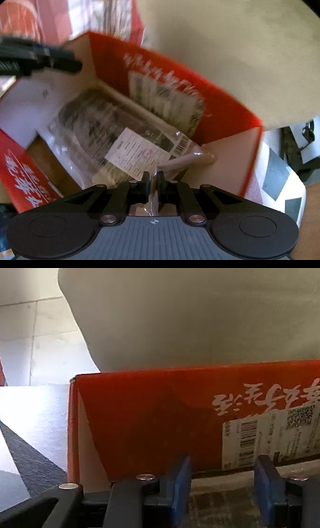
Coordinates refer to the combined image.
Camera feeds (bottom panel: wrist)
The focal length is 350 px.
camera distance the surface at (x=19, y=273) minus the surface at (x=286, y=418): 116.0 cm
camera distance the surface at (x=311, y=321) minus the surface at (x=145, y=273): 4.7 cm
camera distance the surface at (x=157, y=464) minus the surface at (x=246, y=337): -7.1 cm
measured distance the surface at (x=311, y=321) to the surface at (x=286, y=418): 12.8 cm
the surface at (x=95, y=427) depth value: 24.4 cm
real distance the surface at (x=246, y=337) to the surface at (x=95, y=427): 19.4 cm
